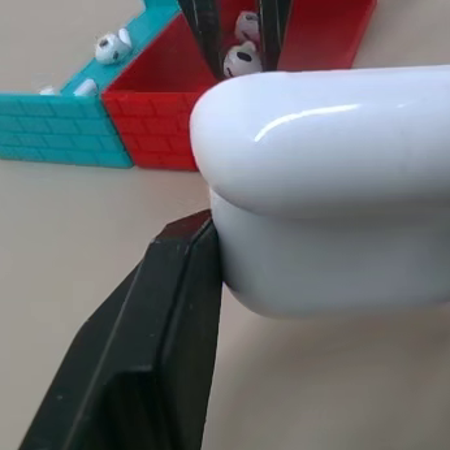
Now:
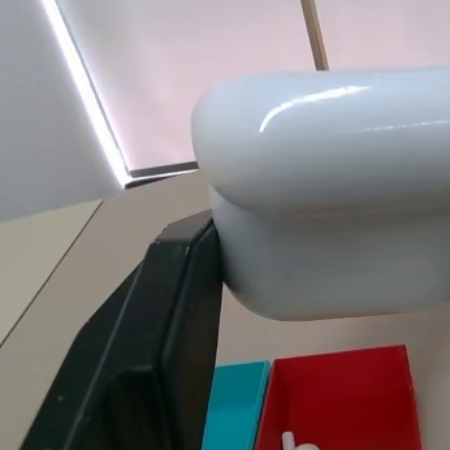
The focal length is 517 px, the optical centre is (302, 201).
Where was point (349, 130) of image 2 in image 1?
moved
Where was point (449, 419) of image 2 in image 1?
[403, 17]
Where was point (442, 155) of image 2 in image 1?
moved
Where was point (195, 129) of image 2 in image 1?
moved
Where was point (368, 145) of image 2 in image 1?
moved
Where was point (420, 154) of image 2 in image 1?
moved
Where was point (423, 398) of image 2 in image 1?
[386, 5]
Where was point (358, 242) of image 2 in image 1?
moved
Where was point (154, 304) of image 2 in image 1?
on the gripper
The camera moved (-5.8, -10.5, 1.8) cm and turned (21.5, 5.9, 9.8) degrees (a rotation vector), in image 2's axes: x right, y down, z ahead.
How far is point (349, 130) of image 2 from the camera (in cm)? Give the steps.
Match in image 1: it moved, so can't triangulate
Estimated depth ~ 7.0 cm
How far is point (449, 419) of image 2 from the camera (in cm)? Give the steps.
Match in image 1: (403, 17)
Lens distortion: small
Without the rotation = (403, 17) rotated by (-21.5, -5.9, -9.8) degrees = (330, 210)
Parallax in y = 210 - 419 = -209 px
Pixels from centre = 210 - 201 = 9 px
Depth = (focal length * move down - pixels from centre * move ahead) / parallax = (517 * (-10.5) - 9 * 1.8) / (-209) = (-5428.5 - 16.2) / (-209) = -5444.7 / (-209) = 26.1 cm
